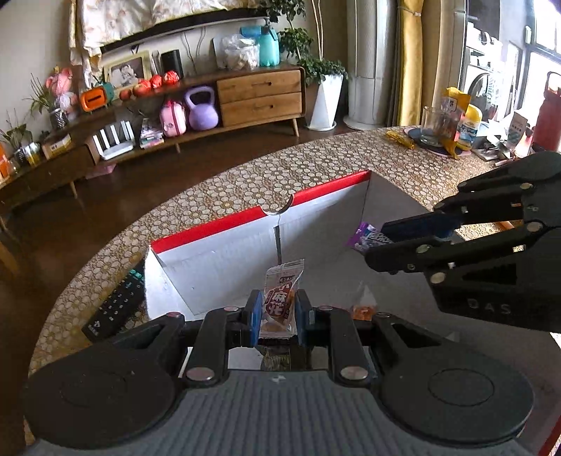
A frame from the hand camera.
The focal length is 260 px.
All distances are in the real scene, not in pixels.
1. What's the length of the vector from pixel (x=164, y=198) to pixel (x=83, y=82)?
937 millimetres.
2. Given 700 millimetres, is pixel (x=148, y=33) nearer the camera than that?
Nope.
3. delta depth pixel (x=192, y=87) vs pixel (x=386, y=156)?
791 millimetres.
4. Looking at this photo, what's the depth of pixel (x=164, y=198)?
1220 millimetres.
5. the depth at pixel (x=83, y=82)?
1031 millimetres.
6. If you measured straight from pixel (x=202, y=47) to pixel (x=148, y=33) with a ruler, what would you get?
372 millimetres.
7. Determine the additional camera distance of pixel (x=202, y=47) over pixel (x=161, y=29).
233 millimetres.
